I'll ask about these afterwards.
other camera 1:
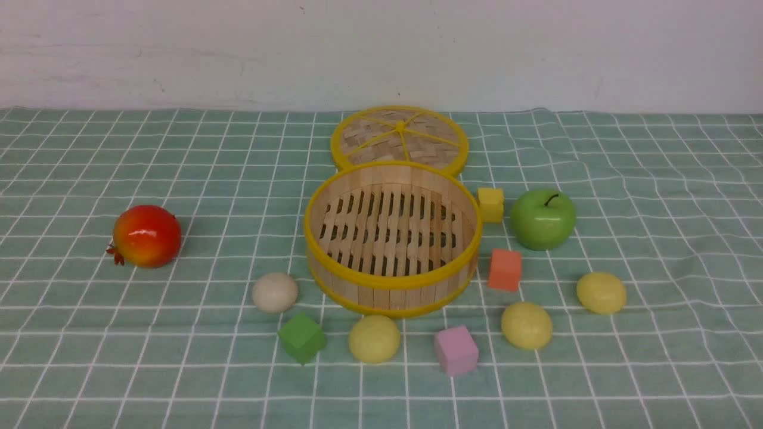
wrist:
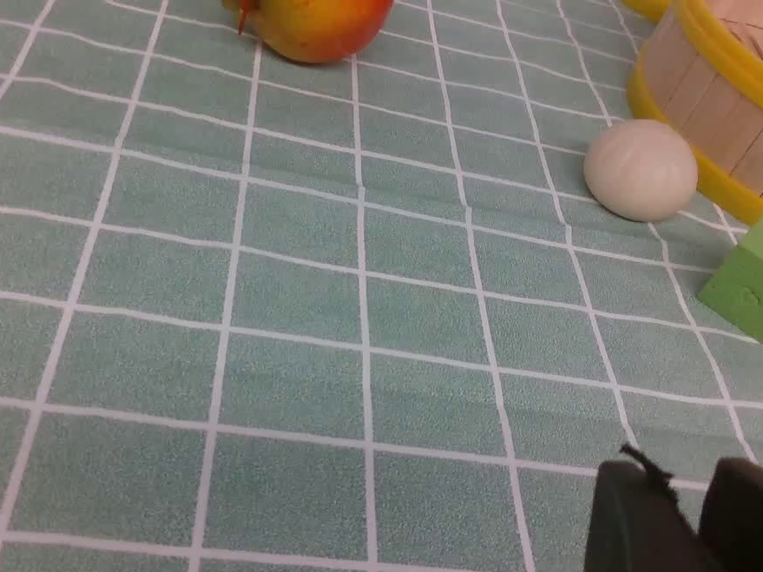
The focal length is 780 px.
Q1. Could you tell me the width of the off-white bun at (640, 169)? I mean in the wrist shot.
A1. roughly 0.051 m

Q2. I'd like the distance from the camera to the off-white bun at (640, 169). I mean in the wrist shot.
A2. It's 0.356 m away.

